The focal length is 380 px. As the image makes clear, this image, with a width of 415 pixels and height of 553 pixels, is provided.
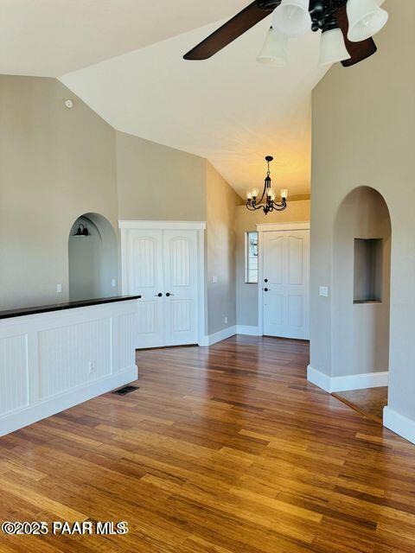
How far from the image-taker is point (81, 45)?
3.78 metres

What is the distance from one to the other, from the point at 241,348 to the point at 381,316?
265 cm

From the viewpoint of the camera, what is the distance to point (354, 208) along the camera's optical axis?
169 inches

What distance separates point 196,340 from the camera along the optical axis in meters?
6.80

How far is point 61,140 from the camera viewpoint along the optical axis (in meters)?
5.04

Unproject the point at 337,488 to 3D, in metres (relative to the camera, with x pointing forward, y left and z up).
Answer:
(2.53, -0.87, -1.42)

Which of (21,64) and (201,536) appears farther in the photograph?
(21,64)

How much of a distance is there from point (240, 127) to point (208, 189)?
4.80 feet

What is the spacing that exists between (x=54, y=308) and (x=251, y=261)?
190 inches

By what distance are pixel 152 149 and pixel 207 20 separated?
9.33 feet

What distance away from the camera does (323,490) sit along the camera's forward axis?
2.52 meters

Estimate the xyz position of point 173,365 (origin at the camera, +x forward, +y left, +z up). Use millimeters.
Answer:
(5547, 501, -1301)

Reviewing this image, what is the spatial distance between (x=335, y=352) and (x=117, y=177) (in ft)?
13.5

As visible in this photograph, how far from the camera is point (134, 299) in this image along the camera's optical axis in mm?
4777

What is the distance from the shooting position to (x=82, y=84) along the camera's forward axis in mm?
4961

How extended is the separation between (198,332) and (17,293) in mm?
3184

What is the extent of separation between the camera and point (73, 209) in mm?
5242

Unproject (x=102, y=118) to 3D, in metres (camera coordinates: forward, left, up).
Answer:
(5.65, 1.57, 2.36)

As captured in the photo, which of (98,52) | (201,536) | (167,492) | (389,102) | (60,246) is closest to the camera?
(201,536)

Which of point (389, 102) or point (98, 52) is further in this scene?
point (98, 52)

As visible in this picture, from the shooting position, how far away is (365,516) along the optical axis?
88.9 inches

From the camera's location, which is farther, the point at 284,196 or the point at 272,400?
the point at 284,196

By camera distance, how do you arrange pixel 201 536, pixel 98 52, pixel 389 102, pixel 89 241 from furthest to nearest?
1. pixel 89 241
2. pixel 98 52
3. pixel 389 102
4. pixel 201 536
